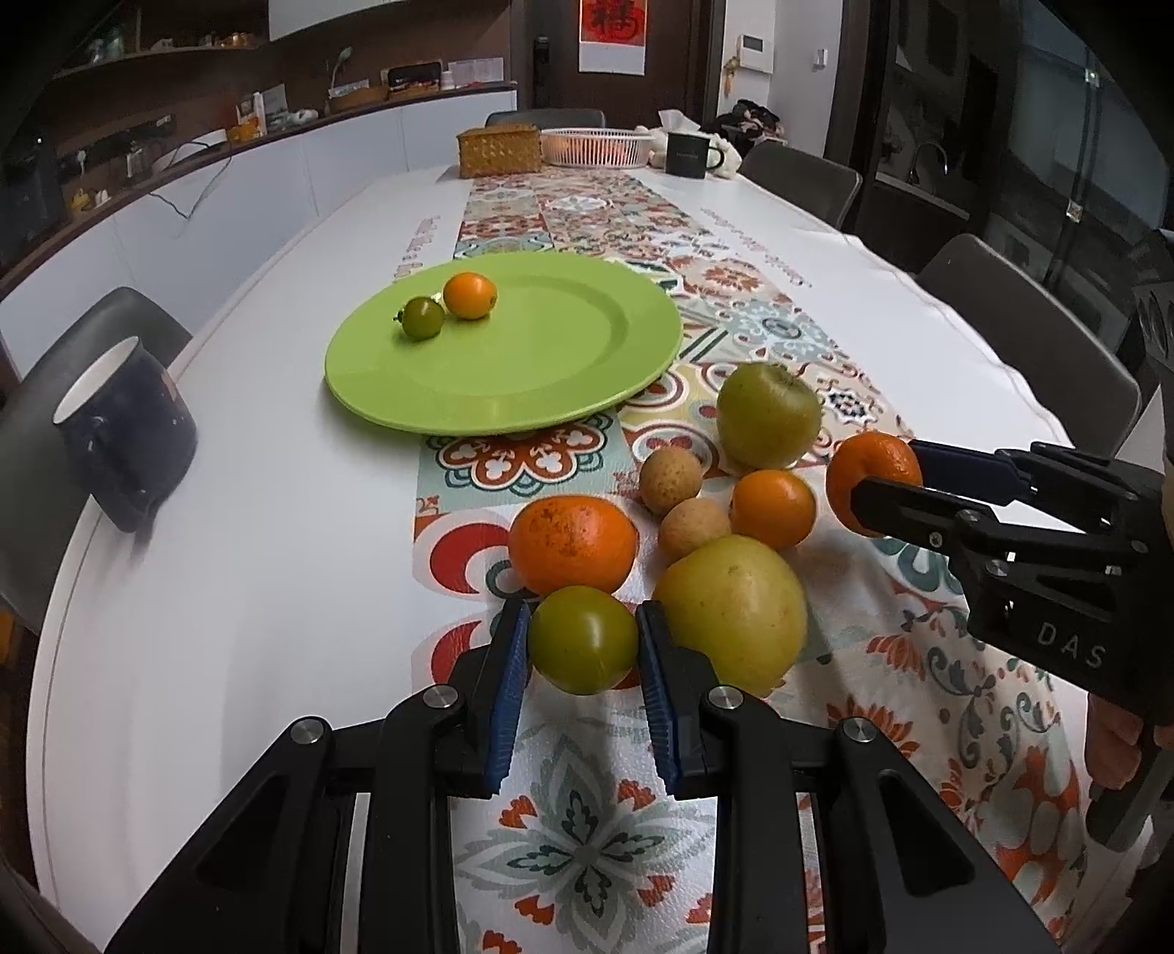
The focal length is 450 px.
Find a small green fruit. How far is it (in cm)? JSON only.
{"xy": [584, 639], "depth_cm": 10.6}
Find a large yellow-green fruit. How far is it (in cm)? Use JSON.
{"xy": [731, 613], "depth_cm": 11.2}
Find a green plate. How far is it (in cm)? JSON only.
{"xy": [507, 397], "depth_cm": 22.0}
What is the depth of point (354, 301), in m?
0.327
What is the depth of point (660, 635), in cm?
10.1
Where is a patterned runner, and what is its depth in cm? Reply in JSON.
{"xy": [588, 823], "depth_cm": 11.2}
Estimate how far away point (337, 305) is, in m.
0.324
